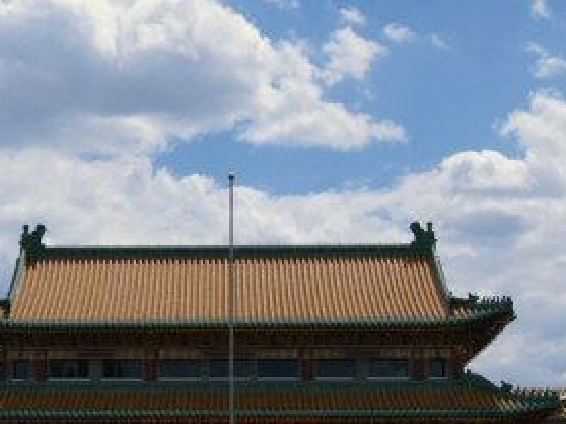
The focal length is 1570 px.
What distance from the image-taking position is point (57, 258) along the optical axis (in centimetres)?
6447

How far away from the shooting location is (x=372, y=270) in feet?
210

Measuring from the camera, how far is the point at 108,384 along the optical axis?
196ft

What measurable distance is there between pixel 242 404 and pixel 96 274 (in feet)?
30.6

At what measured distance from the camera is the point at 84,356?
197ft

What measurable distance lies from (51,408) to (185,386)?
5238 millimetres

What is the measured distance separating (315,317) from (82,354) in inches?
358

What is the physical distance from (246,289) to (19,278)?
9.10m

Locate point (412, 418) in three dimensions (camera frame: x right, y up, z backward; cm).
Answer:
(475, -757, -5738)

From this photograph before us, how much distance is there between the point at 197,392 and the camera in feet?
193

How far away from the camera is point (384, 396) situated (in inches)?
2316

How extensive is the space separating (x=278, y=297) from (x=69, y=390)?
9.07m

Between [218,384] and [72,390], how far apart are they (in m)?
5.57

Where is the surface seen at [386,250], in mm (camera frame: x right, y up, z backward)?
(4254, -1603, -65026)

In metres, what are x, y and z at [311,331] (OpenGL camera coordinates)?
(1.08, -4.54, -59.53)

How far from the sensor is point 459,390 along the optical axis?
5921cm

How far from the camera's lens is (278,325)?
59120 mm

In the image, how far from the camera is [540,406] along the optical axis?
188 ft
